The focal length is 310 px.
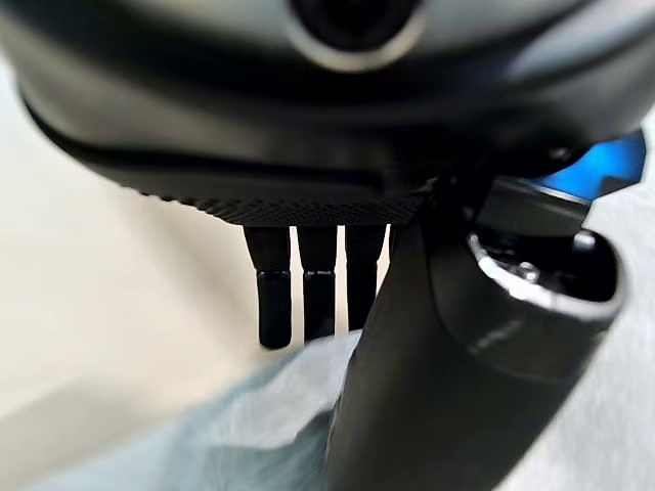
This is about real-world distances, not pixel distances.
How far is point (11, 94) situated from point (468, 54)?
43.4 cm

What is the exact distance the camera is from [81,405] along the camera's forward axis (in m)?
0.15

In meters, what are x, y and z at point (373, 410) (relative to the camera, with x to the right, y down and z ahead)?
(0.008, 0.039, 0.079)

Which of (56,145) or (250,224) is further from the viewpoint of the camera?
(250,224)

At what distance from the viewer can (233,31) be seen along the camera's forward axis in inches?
1.69

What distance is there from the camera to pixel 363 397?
0.271ft

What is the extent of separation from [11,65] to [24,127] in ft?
1.07

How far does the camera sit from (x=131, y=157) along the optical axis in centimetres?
6.1

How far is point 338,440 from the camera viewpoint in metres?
0.10

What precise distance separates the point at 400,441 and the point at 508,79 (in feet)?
0.25

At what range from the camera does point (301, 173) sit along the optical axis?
6.4 centimetres

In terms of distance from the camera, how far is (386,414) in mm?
75

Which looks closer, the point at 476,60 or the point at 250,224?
the point at 476,60

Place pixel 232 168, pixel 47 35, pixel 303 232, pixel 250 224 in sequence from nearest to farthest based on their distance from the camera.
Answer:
pixel 47 35, pixel 232 168, pixel 250 224, pixel 303 232

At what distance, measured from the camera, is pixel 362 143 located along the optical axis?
57 mm

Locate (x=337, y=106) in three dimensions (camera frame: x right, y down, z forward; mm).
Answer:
(-1, -25, 50)

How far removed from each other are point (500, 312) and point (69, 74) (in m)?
0.08

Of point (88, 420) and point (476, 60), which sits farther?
point (88, 420)

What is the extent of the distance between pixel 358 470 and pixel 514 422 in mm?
47

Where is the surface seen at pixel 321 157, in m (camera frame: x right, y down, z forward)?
(-0.004, -0.019, 0.060)

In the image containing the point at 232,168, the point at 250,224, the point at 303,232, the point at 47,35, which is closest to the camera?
the point at 47,35

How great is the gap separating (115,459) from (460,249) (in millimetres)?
182

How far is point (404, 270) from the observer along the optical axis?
6.9 centimetres
